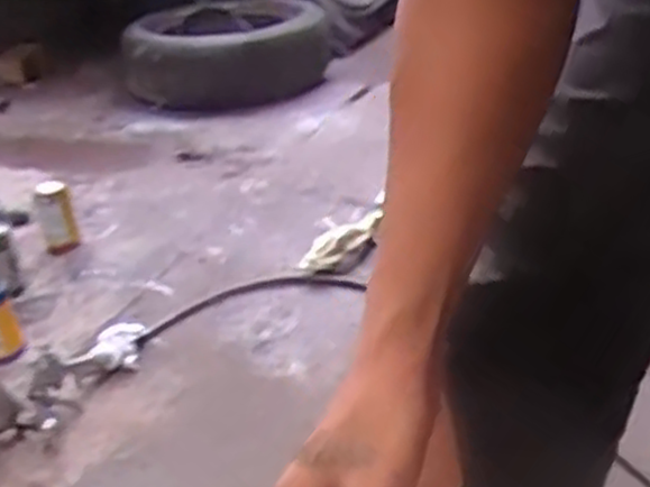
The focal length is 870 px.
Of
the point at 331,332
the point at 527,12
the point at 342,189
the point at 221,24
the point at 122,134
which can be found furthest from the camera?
the point at 221,24

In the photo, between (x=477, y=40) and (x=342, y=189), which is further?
(x=342, y=189)

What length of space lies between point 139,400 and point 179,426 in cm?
9.6

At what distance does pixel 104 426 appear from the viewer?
1.225 metres

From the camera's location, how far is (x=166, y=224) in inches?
67.88

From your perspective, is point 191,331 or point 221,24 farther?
point 221,24

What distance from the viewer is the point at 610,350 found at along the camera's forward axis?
2.090 feet

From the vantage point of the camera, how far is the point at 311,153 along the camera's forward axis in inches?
72.95

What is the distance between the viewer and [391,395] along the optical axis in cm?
43.1

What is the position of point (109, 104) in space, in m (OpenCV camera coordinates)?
(-0.541, -0.348, 2.156)

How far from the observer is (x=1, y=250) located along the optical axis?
1.416 m

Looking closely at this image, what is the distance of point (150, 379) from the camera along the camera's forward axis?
1.289 meters

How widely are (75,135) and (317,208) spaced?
28.93 inches

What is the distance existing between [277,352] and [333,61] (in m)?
1.291

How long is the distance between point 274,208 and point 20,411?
67.4 centimetres

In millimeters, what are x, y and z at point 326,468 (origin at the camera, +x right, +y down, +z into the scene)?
(1, 112, 430)

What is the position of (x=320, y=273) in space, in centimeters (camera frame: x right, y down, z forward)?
(-0.8, 5.2, 150.4)

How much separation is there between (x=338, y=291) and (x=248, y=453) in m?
0.389

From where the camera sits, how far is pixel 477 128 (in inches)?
17.37

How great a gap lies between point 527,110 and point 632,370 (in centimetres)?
29.7

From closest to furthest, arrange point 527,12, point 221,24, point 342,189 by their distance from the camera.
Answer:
point 527,12, point 342,189, point 221,24

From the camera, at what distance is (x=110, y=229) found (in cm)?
170.4

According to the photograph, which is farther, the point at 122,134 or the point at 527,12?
the point at 122,134
